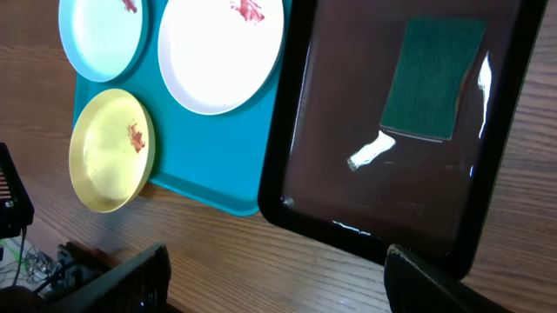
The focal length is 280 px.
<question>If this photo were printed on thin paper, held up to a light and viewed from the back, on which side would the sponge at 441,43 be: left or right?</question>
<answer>Left</answer>
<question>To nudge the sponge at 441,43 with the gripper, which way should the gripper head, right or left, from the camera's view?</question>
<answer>Right</answer>
